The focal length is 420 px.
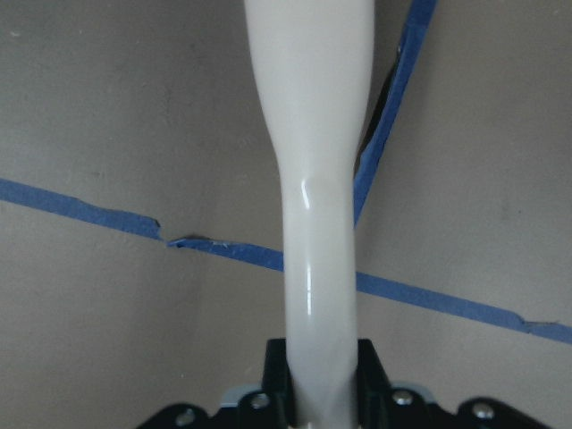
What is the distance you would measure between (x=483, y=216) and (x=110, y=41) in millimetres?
184

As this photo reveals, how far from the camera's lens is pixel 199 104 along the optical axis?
0.178m

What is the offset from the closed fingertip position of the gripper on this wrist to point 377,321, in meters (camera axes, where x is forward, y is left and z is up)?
(0.053, -0.034, 0.003)

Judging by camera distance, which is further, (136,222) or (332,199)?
(136,222)

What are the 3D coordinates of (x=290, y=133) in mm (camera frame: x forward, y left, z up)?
(131, -1, 26)

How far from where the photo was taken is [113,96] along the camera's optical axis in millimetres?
175

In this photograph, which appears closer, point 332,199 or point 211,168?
point 332,199

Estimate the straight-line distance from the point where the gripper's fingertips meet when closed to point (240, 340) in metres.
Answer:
0.065

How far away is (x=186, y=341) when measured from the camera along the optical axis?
21.2cm

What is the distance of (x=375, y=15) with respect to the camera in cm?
16.6

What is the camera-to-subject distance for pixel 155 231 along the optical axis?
19.4cm

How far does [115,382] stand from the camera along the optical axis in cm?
21.8

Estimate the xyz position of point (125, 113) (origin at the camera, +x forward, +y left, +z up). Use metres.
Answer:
(0.177, 0.069, 0.044)

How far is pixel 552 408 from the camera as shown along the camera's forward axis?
0.237 metres

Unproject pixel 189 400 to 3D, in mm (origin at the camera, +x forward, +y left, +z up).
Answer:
(223, 52, -100)

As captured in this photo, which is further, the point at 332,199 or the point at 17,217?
the point at 17,217

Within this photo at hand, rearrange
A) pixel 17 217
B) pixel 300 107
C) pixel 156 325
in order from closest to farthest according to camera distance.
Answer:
pixel 300 107, pixel 17 217, pixel 156 325

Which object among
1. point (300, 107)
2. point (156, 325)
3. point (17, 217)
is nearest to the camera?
point (300, 107)

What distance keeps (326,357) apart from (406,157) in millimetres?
100

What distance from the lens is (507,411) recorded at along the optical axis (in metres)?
0.104

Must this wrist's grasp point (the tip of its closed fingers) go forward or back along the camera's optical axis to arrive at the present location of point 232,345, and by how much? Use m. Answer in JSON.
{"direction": "forward", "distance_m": 0.054}

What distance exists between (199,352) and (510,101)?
0.626ft

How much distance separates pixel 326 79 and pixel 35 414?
9.03 inches

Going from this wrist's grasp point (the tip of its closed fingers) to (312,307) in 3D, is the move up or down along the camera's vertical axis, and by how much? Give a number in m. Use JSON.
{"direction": "up", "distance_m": 0.029}

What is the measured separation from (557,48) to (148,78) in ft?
0.572

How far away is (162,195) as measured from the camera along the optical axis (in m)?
0.189

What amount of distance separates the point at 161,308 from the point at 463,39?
0.604ft
